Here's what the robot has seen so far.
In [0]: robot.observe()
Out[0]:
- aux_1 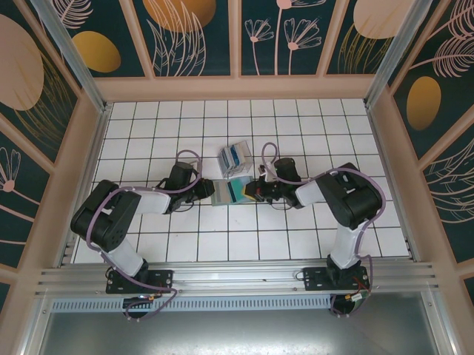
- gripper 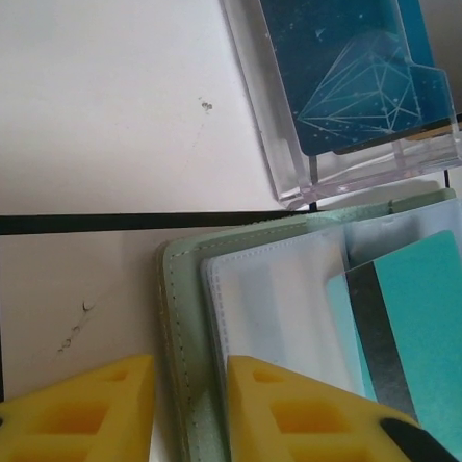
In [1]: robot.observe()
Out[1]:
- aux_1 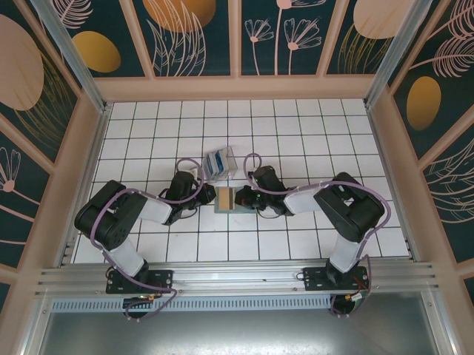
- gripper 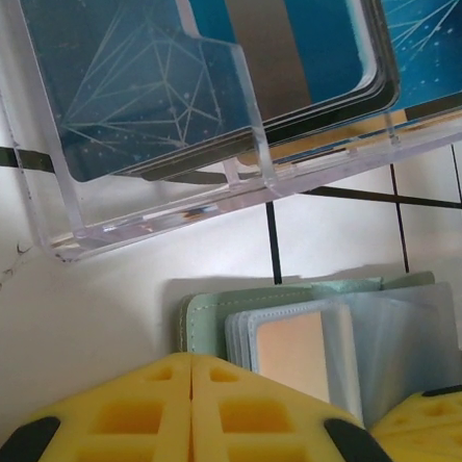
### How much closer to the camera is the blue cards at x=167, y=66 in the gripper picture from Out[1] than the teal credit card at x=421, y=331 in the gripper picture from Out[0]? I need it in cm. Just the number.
6.1

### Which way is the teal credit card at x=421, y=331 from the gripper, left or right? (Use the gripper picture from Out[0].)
right

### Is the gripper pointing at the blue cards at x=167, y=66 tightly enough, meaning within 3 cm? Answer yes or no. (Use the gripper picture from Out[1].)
no

